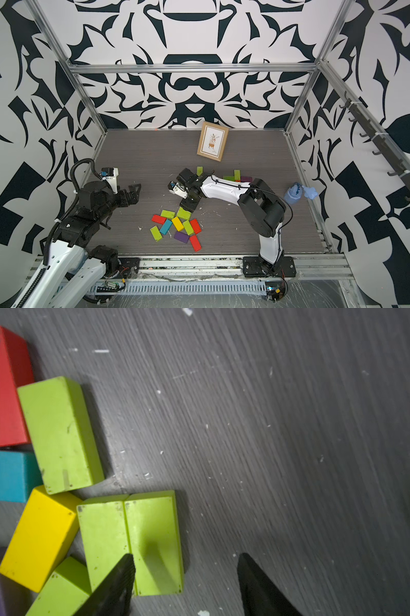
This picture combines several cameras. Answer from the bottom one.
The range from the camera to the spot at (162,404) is 10.6 centimetres.
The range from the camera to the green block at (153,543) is 10.2 centimetres.
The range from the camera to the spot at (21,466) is 9.3 centimetres.
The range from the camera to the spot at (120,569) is 7.6 centimetres.
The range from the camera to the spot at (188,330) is 10.2 centimetres.
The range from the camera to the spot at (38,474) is 10.1 centimetres.
